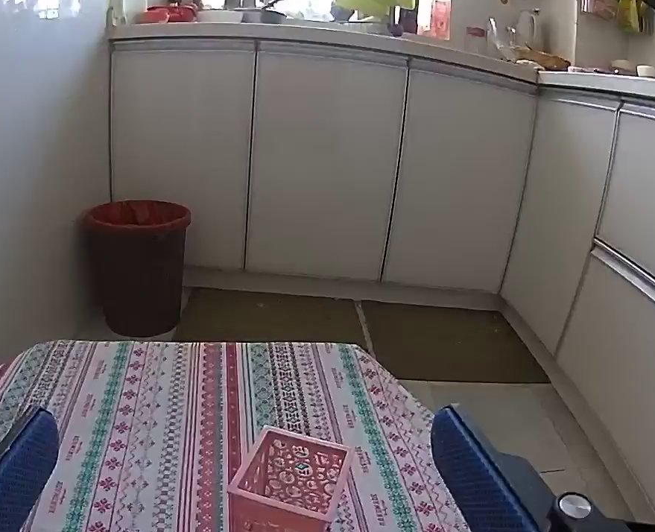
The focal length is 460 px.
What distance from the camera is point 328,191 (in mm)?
1231

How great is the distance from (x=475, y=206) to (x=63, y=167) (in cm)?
107.7

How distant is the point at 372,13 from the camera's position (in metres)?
1.410

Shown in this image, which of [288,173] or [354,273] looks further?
[354,273]

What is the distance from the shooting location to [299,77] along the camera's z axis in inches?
43.64

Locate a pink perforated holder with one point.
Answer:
(289, 501)

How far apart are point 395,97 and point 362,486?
987 millimetres

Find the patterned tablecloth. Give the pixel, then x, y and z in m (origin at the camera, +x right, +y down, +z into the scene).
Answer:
(129, 468), at (-0.190, 0.201, 0.391)

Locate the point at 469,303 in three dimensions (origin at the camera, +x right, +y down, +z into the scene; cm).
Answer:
(45.3, 11.4, 140.6)

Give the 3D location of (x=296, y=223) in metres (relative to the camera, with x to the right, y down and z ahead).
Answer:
(-0.083, -0.116, 1.263)

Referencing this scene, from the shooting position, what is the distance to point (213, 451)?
437 mm

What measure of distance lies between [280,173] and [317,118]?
179 millimetres

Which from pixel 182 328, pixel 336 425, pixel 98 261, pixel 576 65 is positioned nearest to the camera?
pixel 336 425

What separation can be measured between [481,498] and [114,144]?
1266 millimetres

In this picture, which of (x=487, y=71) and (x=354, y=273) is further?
(x=354, y=273)

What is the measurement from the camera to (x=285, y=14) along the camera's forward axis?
55.34 inches

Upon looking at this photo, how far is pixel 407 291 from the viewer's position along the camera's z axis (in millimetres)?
1378

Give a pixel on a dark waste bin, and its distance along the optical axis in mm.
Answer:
(138, 267), 982 mm

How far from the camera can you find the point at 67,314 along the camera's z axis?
0.949m

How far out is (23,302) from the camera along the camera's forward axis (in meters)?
0.746
